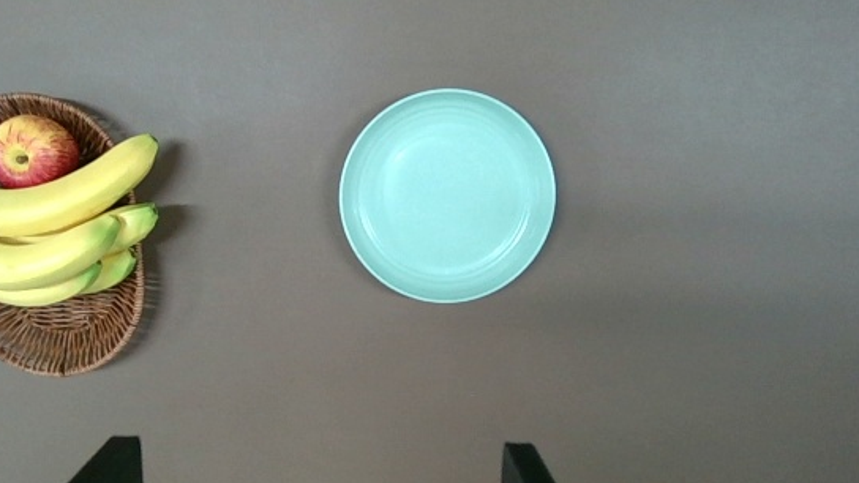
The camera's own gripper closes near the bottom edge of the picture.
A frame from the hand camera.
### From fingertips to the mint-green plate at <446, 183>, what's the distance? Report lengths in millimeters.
446 millimeters

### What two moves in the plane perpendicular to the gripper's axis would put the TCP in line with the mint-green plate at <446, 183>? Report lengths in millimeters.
right by 90 millimeters and up by 83 millimeters

